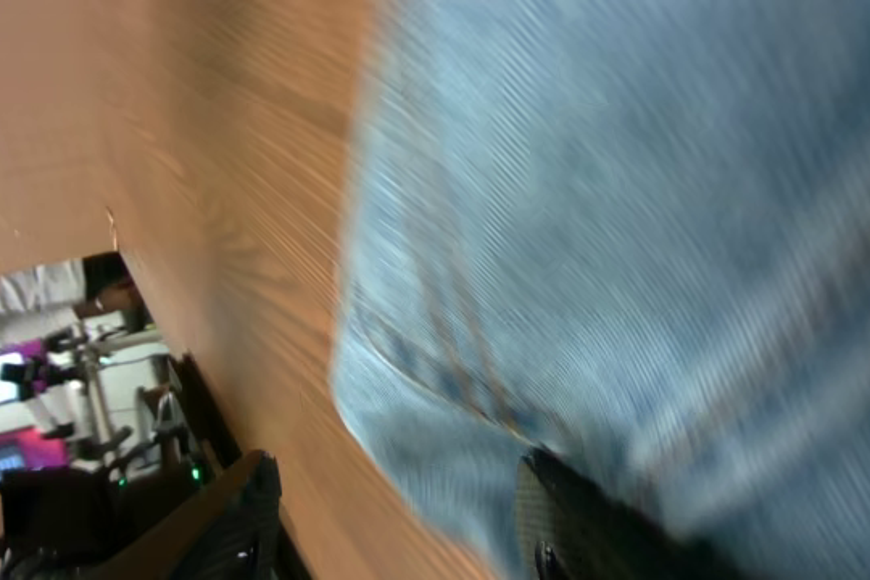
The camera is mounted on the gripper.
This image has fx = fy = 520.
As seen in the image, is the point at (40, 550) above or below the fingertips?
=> In the image, the point at (40, 550) is below the fingertips.
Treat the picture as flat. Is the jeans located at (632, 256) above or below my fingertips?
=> The jeans located at (632, 256) appears above the fingertips in the picture.
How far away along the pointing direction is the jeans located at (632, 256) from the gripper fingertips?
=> Depth-wise, along the approach, the jeans located at (632, 256) lies in front of the fingers by 3.1 cm.
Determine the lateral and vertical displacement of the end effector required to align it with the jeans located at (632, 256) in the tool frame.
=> In gripper coordinates, pointing the fingers straight at the jeans located at (632, 256) calls for a shift of 4.9 cm right and 3.2 cm up.
